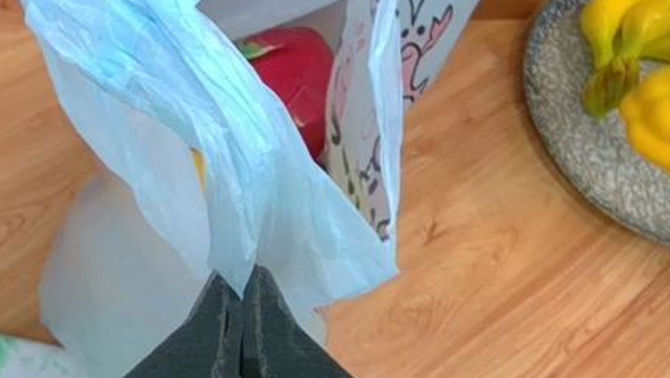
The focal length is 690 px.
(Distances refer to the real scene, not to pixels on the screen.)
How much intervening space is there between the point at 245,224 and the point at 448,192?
44.0 cm

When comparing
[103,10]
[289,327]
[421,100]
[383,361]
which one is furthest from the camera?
[421,100]

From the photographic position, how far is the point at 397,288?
1.707 feet

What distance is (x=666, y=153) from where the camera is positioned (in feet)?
1.592

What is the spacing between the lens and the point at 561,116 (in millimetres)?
607

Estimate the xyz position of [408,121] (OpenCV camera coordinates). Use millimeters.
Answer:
(59, -56, 579)

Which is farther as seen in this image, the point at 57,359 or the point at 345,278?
the point at 57,359

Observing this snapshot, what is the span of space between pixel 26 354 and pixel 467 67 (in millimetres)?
426

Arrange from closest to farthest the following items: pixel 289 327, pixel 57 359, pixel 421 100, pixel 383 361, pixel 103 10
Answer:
pixel 289 327, pixel 103 10, pixel 57 359, pixel 383 361, pixel 421 100

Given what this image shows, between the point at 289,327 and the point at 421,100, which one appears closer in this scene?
the point at 289,327

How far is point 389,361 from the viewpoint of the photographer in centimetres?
49.8

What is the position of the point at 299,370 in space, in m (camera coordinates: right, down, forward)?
(-0.005, 0.024, 0.090)

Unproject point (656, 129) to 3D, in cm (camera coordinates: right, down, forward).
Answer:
(20.7, -3.9, 47.5)

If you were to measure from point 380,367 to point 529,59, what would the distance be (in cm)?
29.9

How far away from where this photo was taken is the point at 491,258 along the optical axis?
55.0cm

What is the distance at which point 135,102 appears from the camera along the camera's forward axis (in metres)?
0.140

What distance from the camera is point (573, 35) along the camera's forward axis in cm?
64.8

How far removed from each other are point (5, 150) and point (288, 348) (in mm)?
453

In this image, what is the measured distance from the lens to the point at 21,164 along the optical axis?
0.480 metres

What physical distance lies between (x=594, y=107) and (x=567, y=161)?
58 millimetres

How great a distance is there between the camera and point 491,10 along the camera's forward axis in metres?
0.628

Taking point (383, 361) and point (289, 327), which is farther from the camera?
point (383, 361)
